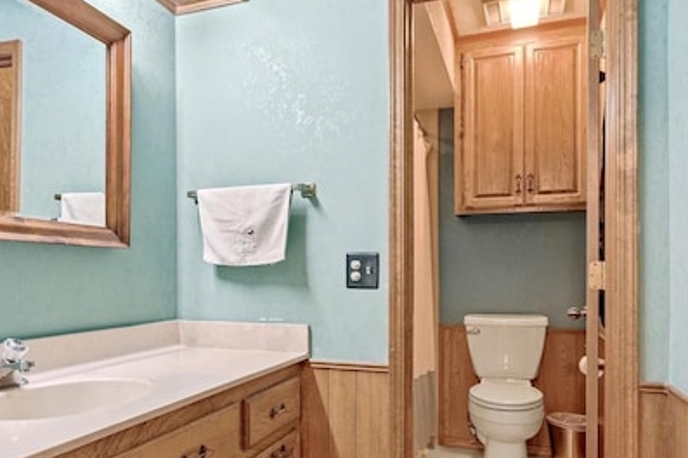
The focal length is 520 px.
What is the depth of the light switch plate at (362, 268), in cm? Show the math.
Edge pixels: (362, 252), (362, 289)
Real size ≈ 12.9 cm
Apparent size = 289 − 252 = 37 px
Depth = focal length × real size ÷ apparent size = 520 × 12.9 ÷ 37 = 181.3 cm
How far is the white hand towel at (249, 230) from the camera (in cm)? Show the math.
Edge pixels: (199, 222), (289, 222)
Real size ≈ 32.7 cm
Apparent size = 289 − 199 = 90 px
Depth = focal length × real size ÷ apparent size = 520 × 32.7 ÷ 90 = 188.9 cm
